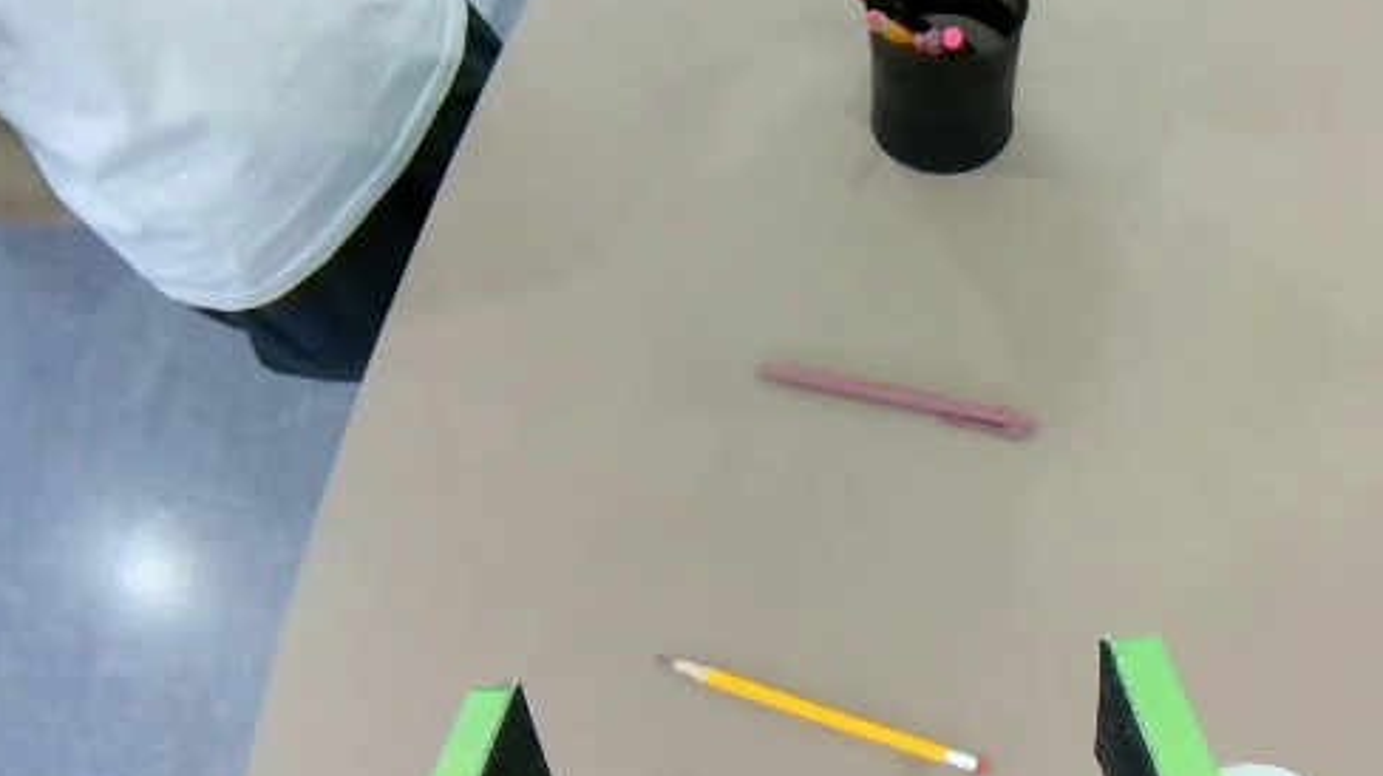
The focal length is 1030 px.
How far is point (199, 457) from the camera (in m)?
1.608
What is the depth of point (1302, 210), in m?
0.534
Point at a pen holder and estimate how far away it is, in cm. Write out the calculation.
Position in the image: (942, 120)
Edge pixels: (874, 58), (1015, 58)
Size in the image = 1015 - 874 = 141 px
True size ≈ 7.1 cm
Distance = focal length · true size / size in the image = 1030 · 7.1 / 141 = 51.9 cm
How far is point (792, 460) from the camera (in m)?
0.509
